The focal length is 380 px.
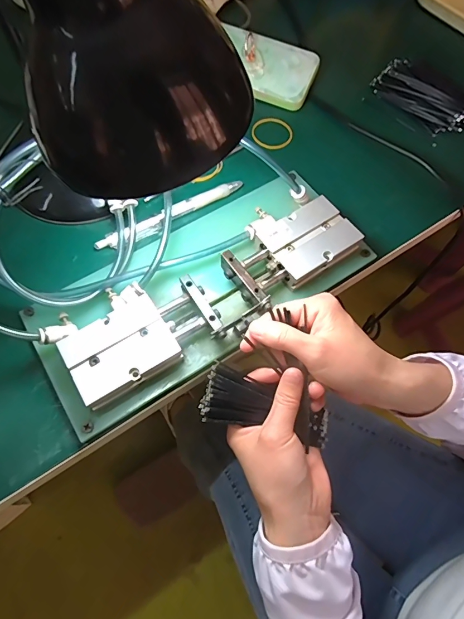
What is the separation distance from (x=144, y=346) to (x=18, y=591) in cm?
93.2

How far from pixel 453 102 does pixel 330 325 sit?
31.8 centimetres

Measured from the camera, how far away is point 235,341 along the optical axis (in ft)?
0.98

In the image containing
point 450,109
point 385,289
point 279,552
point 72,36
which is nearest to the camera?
point 72,36

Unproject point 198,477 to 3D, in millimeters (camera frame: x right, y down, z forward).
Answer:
(-50, 247, 559)

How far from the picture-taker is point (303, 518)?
260mm

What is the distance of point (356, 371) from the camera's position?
0.27m

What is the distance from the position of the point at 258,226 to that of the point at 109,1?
197mm

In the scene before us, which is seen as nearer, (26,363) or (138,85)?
(138,85)

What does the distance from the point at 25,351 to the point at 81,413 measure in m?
0.07

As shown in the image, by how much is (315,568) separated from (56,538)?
867mm

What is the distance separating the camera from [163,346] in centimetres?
27.4

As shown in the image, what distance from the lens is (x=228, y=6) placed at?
494 millimetres

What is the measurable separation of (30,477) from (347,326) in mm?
247

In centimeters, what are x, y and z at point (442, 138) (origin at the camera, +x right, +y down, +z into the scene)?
(22.7, -18.5, 40.9)

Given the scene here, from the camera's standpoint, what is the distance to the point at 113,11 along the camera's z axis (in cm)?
14.7

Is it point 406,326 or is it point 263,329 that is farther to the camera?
point 406,326

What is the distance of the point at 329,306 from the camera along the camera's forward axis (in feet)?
0.93

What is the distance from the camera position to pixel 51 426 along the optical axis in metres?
0.28

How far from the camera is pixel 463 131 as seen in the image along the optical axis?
1.346 feet

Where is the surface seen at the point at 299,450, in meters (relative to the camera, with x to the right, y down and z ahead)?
(0.048, 0.101, 0.271)

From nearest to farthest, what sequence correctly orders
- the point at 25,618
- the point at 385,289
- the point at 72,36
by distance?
the point at 72,36 → the point at 25,618 → the point at 385,289

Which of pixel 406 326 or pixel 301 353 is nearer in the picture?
pixel 301 353
